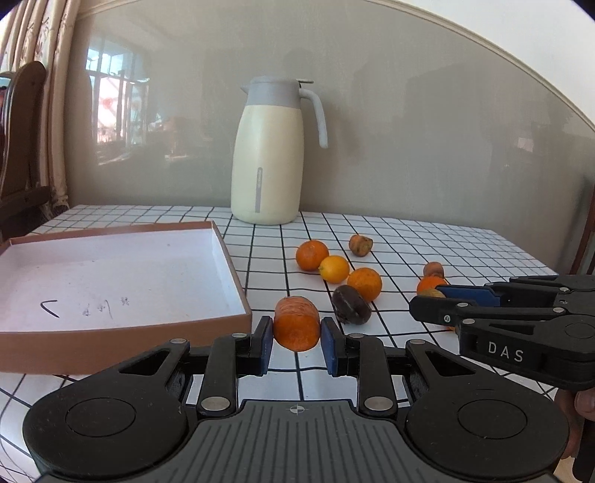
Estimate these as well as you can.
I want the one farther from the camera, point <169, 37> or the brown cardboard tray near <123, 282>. point <169, 37>
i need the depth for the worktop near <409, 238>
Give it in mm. It's 518 millimeters away.
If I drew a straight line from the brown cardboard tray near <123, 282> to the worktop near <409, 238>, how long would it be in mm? That's roughly 491 millimeters.
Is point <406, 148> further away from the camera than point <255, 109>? yes
